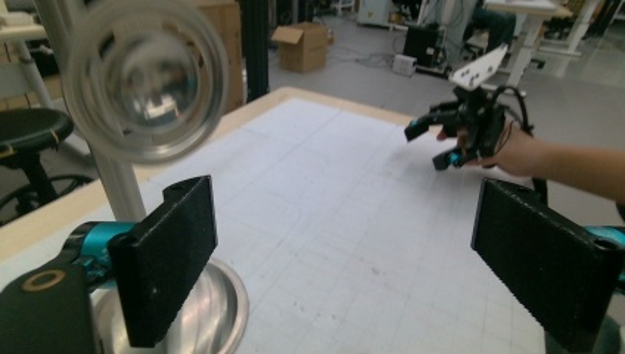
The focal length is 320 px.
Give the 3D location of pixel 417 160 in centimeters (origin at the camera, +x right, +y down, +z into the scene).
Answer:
(18.9, -2.8, 56.4)

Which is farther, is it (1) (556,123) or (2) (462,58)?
(2) (462,58)

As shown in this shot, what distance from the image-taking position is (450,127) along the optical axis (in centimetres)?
48.9

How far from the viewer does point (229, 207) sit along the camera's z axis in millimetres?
421

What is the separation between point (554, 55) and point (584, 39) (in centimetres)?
87.7

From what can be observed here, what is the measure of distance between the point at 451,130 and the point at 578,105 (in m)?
3.25

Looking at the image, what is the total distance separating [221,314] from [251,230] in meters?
0.12

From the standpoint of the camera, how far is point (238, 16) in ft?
6.45

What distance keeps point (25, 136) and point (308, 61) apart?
2441 millimetres

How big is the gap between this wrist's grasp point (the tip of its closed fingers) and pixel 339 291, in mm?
235

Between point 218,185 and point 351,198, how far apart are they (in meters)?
0.19

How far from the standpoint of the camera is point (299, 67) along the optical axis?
2998mm

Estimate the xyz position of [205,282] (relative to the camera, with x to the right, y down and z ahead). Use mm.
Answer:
(-104, 105, 314)

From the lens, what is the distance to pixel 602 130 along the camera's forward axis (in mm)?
2371

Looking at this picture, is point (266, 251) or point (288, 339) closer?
point (288, 339)

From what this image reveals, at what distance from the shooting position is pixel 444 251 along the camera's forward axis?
0.38m

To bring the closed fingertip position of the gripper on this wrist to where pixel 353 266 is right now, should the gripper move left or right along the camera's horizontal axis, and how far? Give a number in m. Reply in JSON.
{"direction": "right", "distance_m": 0.035}

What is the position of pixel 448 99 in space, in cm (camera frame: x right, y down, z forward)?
(116.7, -64.9, 269.5)

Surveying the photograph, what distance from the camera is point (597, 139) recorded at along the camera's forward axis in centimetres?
223.2

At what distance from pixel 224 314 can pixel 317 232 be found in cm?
14.7

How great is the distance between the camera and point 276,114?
69.9cm

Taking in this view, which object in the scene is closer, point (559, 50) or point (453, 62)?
point (453, 62)

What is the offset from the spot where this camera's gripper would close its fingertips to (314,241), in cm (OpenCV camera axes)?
(-0.6, 7.0, 26.6)

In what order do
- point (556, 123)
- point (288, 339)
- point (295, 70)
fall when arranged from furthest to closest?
point (295, 70) → point (556, 123) → point (288, 339)

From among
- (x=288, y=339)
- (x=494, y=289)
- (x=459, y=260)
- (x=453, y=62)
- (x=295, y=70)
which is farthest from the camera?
(x=453, y=62)

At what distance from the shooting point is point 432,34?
3073mm

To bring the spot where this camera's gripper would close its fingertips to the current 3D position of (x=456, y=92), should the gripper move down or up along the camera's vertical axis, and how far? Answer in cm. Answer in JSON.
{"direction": "up", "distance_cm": 12.6}
